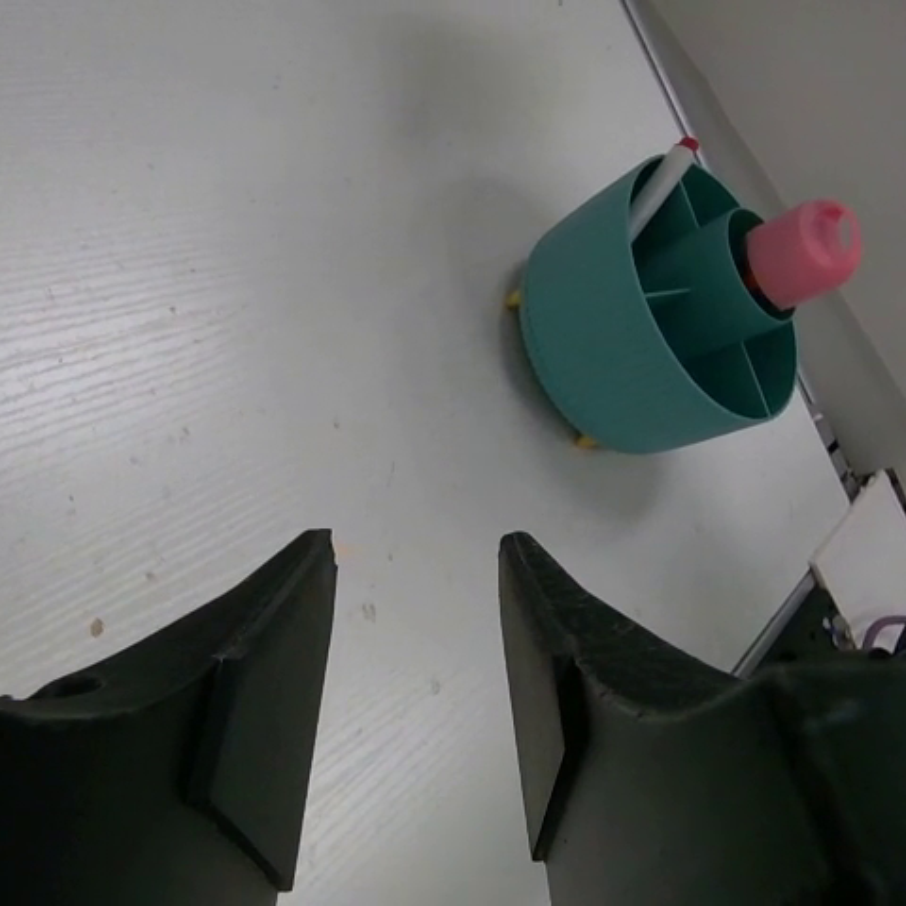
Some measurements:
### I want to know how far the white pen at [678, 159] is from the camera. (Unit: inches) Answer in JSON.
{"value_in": 14.4}

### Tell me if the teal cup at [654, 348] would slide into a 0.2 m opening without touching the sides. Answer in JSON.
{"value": true}

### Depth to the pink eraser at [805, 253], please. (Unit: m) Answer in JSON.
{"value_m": 0.329}

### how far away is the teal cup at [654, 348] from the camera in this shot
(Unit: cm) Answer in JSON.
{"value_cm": 34.1}

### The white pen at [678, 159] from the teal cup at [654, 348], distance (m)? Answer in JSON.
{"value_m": 0.103}

